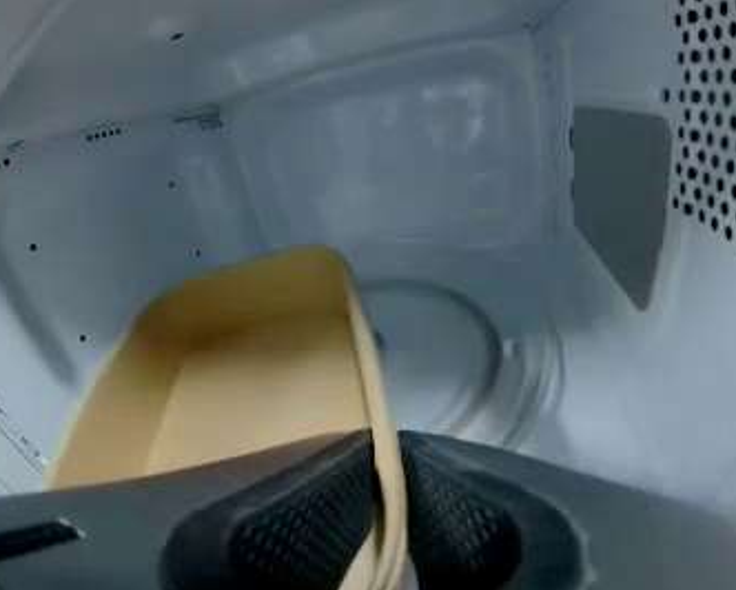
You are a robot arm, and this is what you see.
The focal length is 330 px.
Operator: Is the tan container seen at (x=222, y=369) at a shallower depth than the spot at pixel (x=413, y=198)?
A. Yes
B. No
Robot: A.
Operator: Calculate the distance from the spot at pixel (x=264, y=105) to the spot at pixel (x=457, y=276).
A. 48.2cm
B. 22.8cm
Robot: B.
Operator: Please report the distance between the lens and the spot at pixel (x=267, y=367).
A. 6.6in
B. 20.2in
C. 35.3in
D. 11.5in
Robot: A.
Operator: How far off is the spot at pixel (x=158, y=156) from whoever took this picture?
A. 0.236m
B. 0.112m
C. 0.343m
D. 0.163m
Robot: A.
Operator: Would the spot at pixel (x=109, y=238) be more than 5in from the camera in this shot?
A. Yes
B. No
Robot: A.
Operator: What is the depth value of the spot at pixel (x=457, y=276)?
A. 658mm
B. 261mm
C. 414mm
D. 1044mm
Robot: B.
